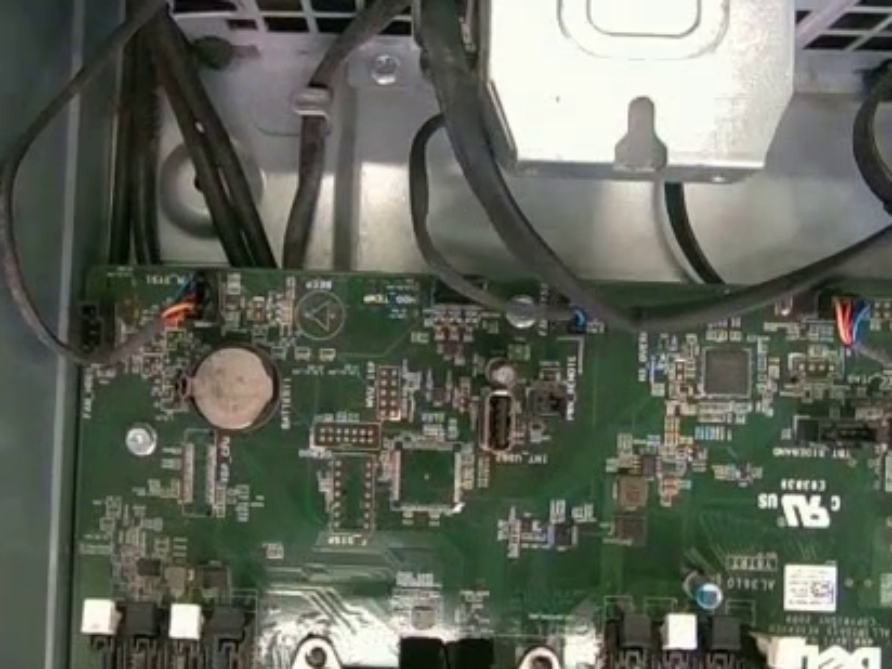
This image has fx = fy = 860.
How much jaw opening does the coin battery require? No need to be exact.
about 2 cm
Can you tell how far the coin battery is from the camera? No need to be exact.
about 21 cm
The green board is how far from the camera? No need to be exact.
about 22 cm
